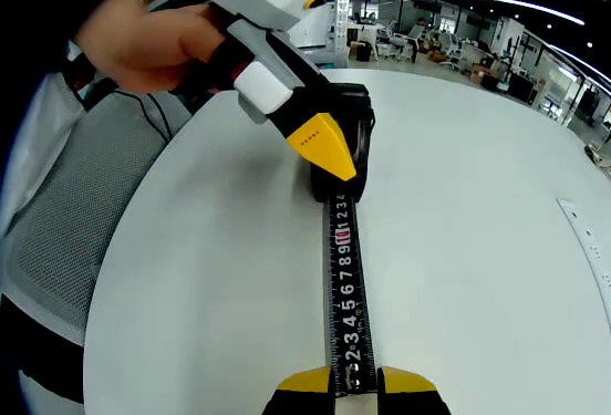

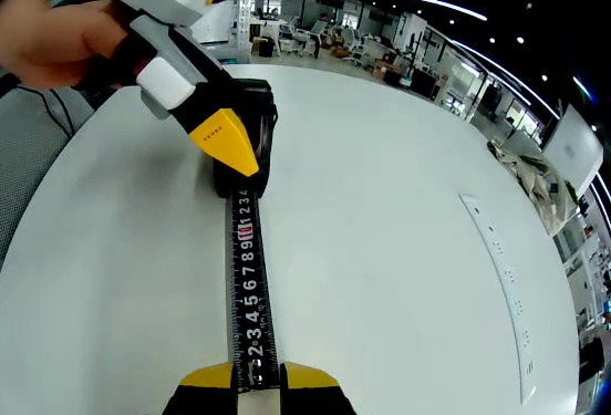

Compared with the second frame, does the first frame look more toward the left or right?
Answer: Left.
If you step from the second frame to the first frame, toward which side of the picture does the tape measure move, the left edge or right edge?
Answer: Right edge.
